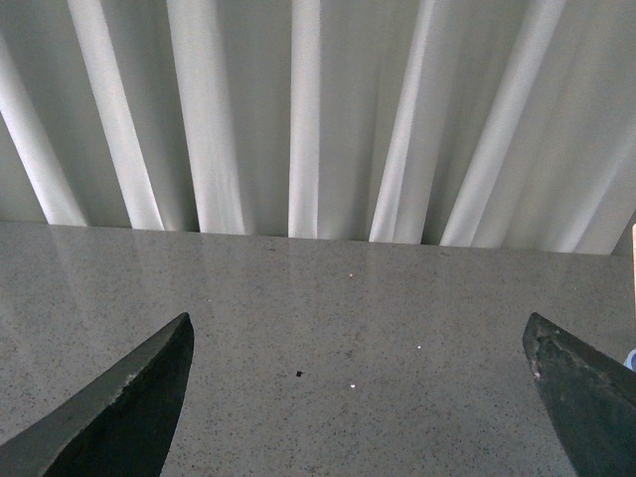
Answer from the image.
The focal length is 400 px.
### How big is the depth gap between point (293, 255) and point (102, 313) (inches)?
Behind point (102, 313), at a greater camera distance, sits point (293, 255), by 4.8 in.

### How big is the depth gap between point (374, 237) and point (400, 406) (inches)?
Behind point (400, 406), at a greater camera distance, sits point (374, 237), by 10.5 in.

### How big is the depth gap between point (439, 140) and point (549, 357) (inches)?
Behind point (549, 357), at a greater camera distance, sits point (439, 140), by 18.5 in.

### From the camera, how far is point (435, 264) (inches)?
The z-distance from the camera to point (435, 264) is 24.4 in.

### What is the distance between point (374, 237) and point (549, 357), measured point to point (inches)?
Measured in 3D, the distance from point (374, 237) to point (549, 357) is 22.9 in.

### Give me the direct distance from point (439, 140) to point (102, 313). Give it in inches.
The distance of point (439, 140) from point (102, 313) is about 20.0 in.

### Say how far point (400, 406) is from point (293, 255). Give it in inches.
Point (293, 255) lies at a distance from point (400, 406) of about 11.7 in.

